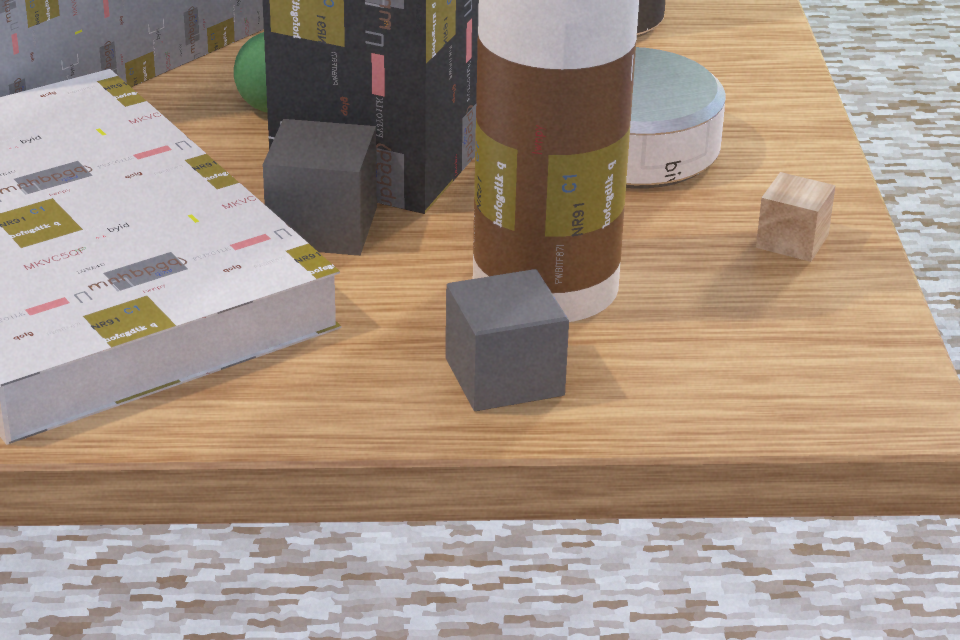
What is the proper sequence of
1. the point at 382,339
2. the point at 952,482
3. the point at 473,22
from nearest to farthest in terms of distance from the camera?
1. the point at 952,482
2. the point at 382,339
3. the point at 473,22

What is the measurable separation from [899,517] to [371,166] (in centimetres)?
143.0

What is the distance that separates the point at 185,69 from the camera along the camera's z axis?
3.289 ft

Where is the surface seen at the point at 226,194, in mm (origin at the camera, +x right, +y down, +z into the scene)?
(-109, -54, 844)

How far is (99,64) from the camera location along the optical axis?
0.961 metres

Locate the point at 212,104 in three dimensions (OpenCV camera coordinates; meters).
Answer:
(-0.132, -0.106, 0.971)

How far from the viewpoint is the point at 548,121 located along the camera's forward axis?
30.06 inches

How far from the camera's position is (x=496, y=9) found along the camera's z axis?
0.750 m

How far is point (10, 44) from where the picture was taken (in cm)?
91.4

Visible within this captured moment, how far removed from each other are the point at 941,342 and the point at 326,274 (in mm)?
254

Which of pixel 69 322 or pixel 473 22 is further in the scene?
pixel 473 22

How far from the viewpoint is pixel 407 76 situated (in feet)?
2.795

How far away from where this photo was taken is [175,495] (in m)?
0.740

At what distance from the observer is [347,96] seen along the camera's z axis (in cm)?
87.0

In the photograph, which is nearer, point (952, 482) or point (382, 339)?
point (952, 482)

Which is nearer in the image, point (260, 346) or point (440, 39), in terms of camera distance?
point (260, 346)

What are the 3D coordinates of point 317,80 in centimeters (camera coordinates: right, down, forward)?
(-7.2, -10.6, 87.2)

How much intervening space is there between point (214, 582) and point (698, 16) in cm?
115.3

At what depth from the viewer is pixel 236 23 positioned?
3.360 feet

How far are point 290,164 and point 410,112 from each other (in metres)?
0.060

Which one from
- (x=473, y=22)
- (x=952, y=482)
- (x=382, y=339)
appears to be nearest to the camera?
(x=952, y=482)

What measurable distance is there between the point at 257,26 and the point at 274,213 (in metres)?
0.235

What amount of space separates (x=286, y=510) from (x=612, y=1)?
0.752ft
